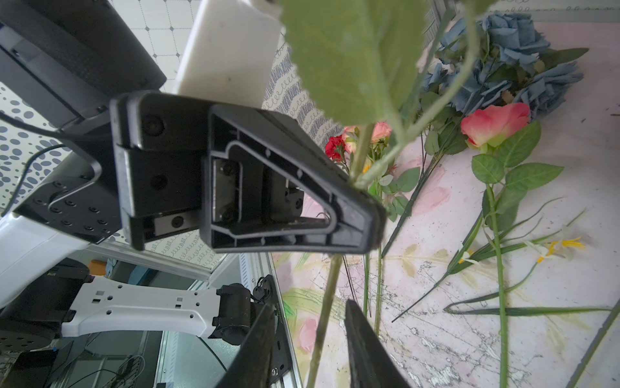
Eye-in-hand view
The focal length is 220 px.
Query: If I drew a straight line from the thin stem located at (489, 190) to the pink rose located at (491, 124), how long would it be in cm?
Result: The vector from the thin stem located at (489, 190) to the pink rose located at (491, 124) has a length of 8.7 cm.
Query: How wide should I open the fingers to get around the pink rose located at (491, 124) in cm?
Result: The true width of the pink rose located at (491, 124) is 4.8 cm.
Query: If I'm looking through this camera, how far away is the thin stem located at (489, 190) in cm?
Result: The thin stem located at (489, 190) has a depth from the camera of 30.1 cm.
